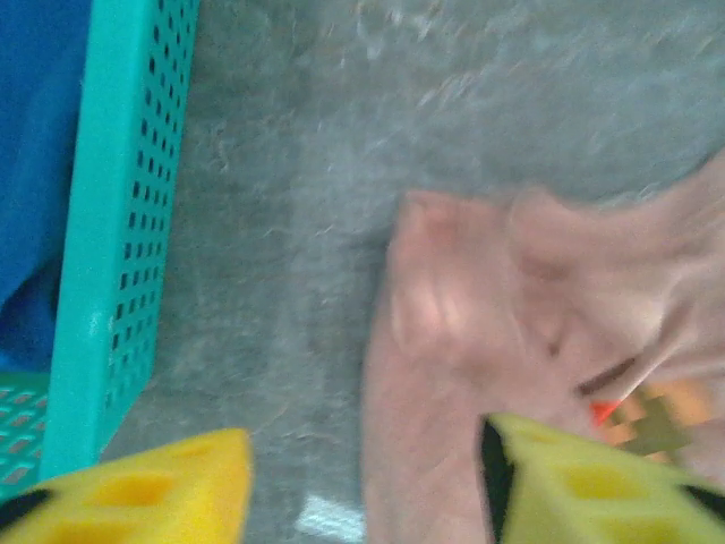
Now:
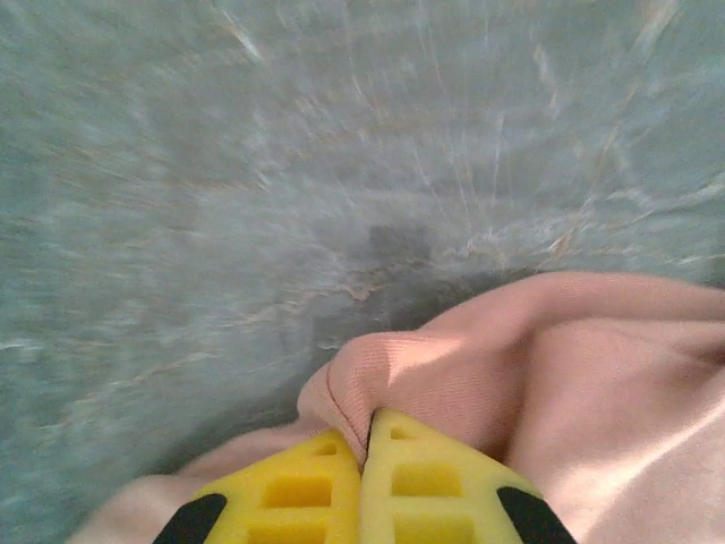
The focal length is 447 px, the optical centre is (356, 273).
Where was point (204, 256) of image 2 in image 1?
out of view
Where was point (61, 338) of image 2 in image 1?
[454, 24]
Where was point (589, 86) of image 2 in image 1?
out of view
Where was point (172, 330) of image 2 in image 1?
[547, 38]
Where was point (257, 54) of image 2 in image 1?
out of view
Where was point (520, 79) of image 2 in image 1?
out of view
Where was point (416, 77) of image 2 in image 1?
out of view
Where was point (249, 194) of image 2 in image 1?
out of view
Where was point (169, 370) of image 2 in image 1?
[535, 68]
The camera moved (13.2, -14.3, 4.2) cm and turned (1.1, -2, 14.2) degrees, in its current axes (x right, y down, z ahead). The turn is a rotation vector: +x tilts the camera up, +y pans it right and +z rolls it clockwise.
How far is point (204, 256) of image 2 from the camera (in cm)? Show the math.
Match in image 1: out of view, so can't triangulate
Depth by eye ≈ 15.8 cm
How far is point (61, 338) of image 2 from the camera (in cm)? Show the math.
Match in image 1: (454, 24)
Lens distortion: small
With the camera's turn undone = (454, 24) rotated by (-1.1, 2, -14.2) degrees = (406, 15)
Disparity in x = 406 - 61 = 345 px
Pixels from centre = 406 - 356 = 50 px
Depth = (focal length × move right - pixels from centre × move ahead) / disparity = (447 × 13.2 - 50 × 4.2) / 345 = (5900.4 - 210) / 345 = 5690.4 / 345 = 16.5 cm
